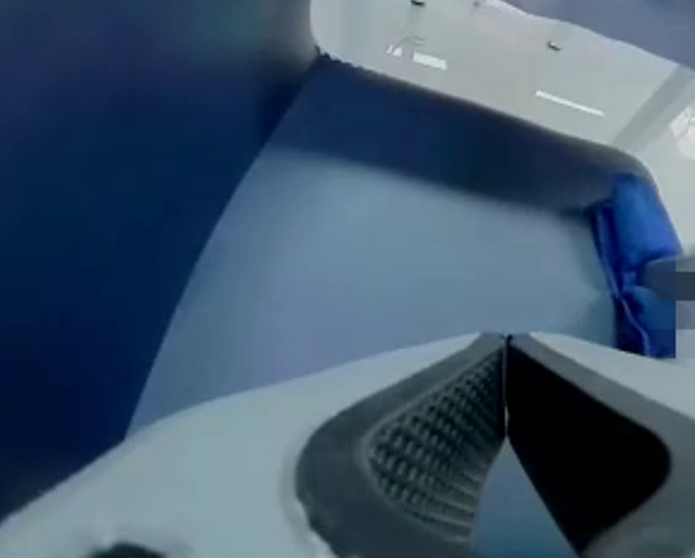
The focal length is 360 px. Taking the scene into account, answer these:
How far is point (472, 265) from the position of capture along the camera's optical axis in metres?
0.26

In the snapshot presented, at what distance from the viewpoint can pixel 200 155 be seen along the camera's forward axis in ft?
0.74

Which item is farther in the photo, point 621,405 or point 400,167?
point 400,167

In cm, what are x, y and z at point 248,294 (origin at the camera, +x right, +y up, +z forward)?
(-6.3, -1.1, 25.3)

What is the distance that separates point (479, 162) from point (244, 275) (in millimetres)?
200

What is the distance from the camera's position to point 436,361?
0.10 meters

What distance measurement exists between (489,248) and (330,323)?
0.407 ft

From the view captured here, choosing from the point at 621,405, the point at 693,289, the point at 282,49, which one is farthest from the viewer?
the point at 282,49

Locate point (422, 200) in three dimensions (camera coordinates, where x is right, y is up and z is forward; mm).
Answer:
(54, 58, 271)

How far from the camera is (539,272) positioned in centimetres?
25.3

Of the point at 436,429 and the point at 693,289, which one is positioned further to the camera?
the point at 693,289

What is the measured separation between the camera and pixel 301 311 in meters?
0.25

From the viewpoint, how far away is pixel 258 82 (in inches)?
9.72

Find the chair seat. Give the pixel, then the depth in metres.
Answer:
[383, 248], 0.261 metres

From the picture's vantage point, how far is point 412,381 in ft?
0.30

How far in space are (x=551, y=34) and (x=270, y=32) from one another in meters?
1.22

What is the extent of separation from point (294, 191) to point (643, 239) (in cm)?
27.0

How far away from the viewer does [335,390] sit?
92 millimetres
